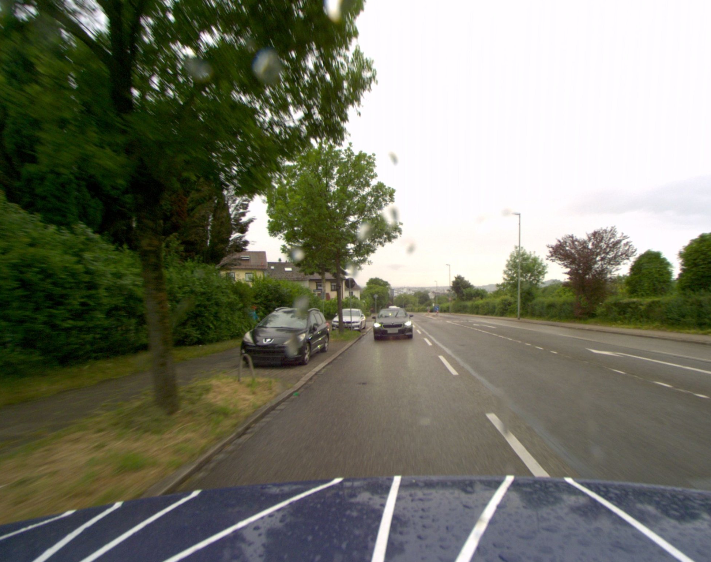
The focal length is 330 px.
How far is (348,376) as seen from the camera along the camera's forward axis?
26.8 ft

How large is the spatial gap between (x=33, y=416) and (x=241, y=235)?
10.9 meters

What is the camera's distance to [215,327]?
1296cm

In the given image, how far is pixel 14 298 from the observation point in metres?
6.82

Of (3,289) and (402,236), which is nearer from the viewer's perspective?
(3,289)

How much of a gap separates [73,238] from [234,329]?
698cm

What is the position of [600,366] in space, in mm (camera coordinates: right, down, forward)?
(5990, 2049, 7237)

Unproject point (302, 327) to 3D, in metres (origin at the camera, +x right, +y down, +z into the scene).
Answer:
(-1.48, 1.41, 10.06)

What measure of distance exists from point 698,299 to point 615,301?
5.62 meters

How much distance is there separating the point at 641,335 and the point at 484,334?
7.12m

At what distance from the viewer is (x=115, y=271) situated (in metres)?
9.30

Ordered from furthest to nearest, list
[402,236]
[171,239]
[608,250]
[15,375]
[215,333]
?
[608,250], [402,236], [215,333], [171,239], [15,375]

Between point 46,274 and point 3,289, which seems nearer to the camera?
point 3,289

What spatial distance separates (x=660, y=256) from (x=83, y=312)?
26735 millimetres

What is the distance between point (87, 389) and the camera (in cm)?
730

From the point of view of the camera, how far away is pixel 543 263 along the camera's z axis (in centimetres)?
3187

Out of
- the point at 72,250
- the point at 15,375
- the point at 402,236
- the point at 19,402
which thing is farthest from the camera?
the point at 402,236

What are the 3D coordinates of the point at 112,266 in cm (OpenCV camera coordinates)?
(-612, -32, 954)

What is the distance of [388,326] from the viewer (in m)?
15.2

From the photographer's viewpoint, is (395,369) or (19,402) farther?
(395,369)

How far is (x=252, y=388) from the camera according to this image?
6480 millimetres

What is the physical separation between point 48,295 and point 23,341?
0.96m

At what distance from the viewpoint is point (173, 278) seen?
37.5 feet
